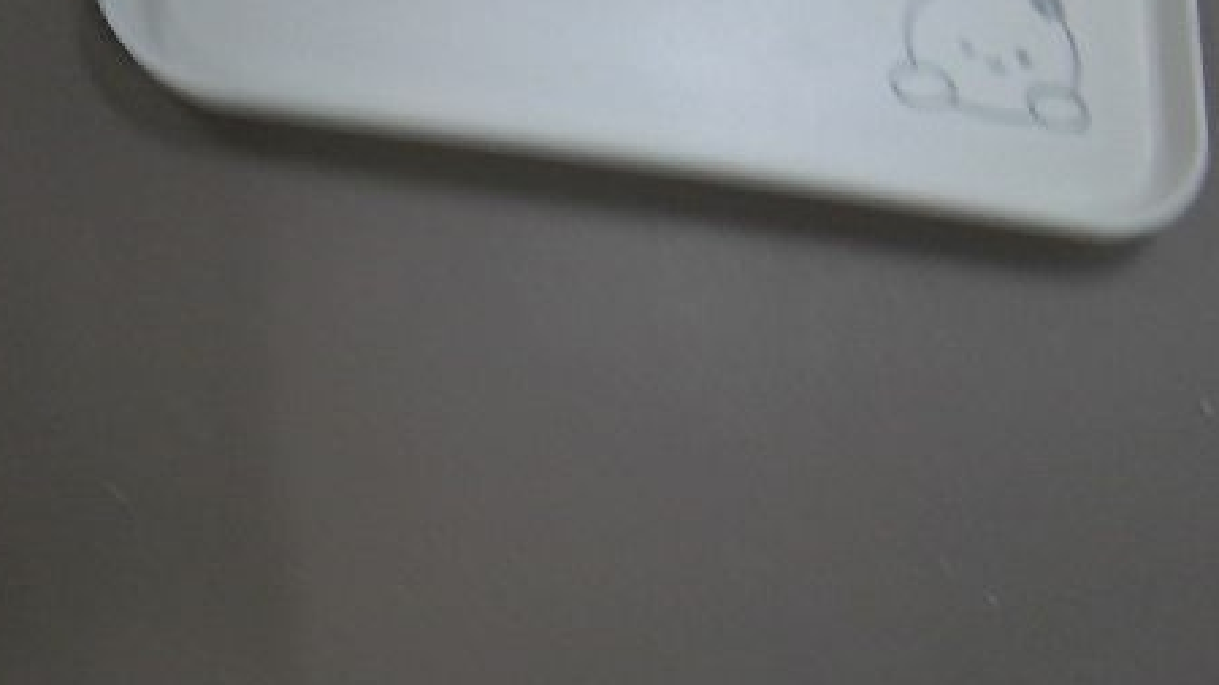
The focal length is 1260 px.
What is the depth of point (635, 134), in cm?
33.5
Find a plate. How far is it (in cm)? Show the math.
Pixel: (922, 17)
Endpoints: (117, 32), (1195, 32)
Apparent size = 1195 − 117 = 1078 px
Real size ≈ 30.8 cm
Distance = focal length × real size ÷ apparent size = 1260 × 30.8 ÷ 1078 = 36.0 cm
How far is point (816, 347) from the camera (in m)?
0.334
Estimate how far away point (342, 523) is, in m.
0.303
